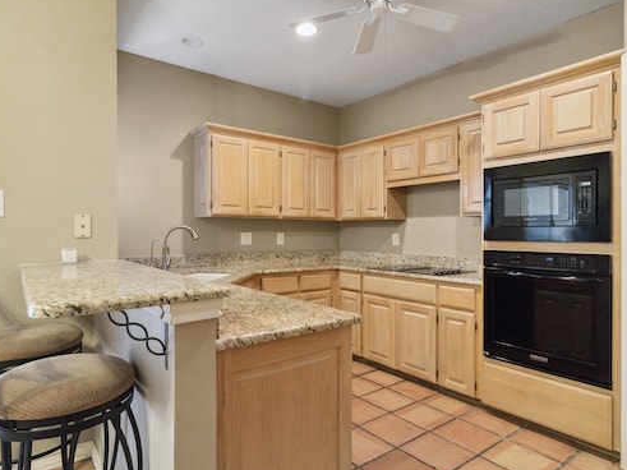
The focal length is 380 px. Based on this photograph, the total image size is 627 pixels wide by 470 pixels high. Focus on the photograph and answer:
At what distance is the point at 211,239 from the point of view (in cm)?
371

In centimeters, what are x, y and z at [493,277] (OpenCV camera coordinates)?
(120, 29, 262)

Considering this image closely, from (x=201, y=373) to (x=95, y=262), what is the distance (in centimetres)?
123

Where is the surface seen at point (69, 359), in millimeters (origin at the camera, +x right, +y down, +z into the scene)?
(-827, 422, 1239)

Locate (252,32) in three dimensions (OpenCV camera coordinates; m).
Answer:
(-0.47, -1.54, 2.93)

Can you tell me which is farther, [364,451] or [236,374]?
[364,451]

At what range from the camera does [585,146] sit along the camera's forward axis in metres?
2.25

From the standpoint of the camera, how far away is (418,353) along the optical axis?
311 centimetres

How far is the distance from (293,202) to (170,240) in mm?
1259

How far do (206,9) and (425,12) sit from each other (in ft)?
4.74

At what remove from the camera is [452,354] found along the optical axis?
288cm

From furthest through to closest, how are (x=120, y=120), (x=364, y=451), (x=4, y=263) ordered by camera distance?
(x=120, y=120) > (x=364, y=451) > (x=4, y=263)

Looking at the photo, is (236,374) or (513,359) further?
(513,359)

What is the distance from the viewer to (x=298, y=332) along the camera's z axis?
118cm

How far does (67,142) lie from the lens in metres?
1.91

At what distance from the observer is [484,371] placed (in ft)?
8.77

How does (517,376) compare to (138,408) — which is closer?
(138,408)

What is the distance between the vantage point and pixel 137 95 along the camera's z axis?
10.8ft

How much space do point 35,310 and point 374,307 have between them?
2976 mm

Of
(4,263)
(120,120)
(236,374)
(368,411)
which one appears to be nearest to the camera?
(236,374)

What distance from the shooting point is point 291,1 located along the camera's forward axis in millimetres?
2556

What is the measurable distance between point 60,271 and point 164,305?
830 mm

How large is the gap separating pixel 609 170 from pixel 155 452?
2.50m
